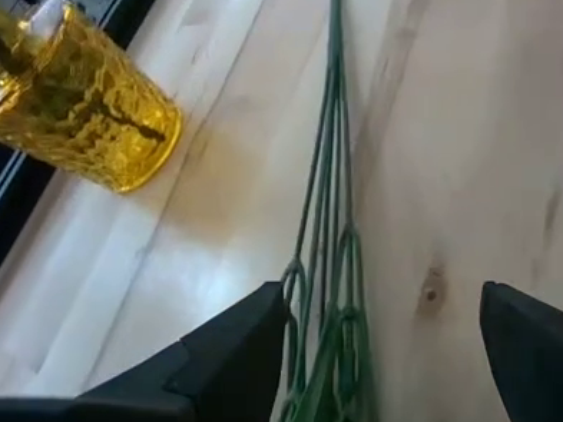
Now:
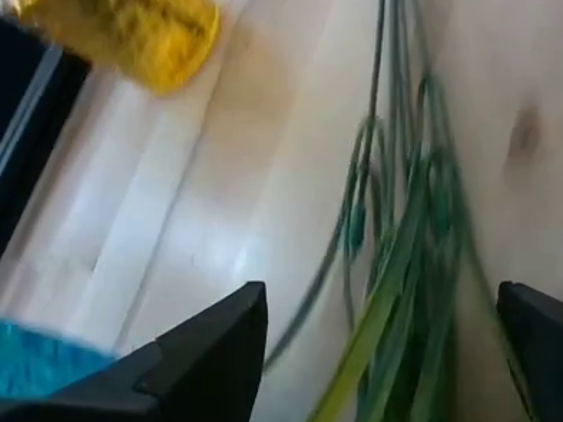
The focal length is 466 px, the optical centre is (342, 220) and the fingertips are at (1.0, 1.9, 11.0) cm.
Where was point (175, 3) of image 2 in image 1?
[136, 119]
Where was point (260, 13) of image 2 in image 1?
[216, 128]
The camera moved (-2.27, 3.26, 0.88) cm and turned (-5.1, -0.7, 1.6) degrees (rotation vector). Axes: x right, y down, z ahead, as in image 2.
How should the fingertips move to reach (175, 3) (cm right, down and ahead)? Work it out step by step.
Match in image 1: (136, 119)
Lens distortion: small
Corrected for the turn = (136, 119) rotated by (5.1, 0.7, -1.6) degrees = (135, 81)
Shift in y = 81 - 3 = 78 px
Pixels from centre = 81 - 220 = -139 px
Depth = (focal length * move down - pixels from centre * move ahead) / shift = (466 * 3.26 - (-139) * 0.88) / 78 = (1519.16 - (-122.32)) / 78 = 1641.48 / 78 = 21.0 cm
Right of the camera = (x - centre x) * depth / focal length = (175 - 342) * 21.0 / 466 = -7.5 cm
Down from the camera = (y - centre y) * depth / focal length = (3 - 220) * 21.0 / 466 = -9.8 cm
Offset = (right, down, depth) - fingertips = (-7.5, -9.8, 21.0) - (1.0, 1.9, 11.0) = (-8.5, -11.7, 10.0) cm
If I closed now, would that point be between the fingertips? no
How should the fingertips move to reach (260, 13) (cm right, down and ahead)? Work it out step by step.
Match in image 1: (216, 128)
Lens distortion: small
Corrected for the turn = (216, 128) rotated by (5.1, 0.7, -1.6) degrees = (216, 88)
Shift in y = 88 - 13 = 75 px
Pixels from centre = 88 - 220 = -132 px
Depth = (focal length * move down - pixels from centre * move ahead) / shift = (466 * 3.26 - (-132) * 0.88) / 75 = (1519.16 - (-116.16)) / 75 = 1635.32 / 75 = 21.8 cm
Right of the camera = (x - centre x) * depth / focal length = (260 - 342) * 21.8 / 466 = -3.8 cm
Down from the camera = (y - centre y) * depth / focal length = (13 - 220) * 21.8 / 466 = -9.7 cm
Offset = (right, down, depth) - fingertips = (-3.8, -9.7, 21.8) - (1.0, 1.9, 11.0) = (-4.8, -11.6, 10.8) cm
If I closed now, would that point be between the fingertips? no
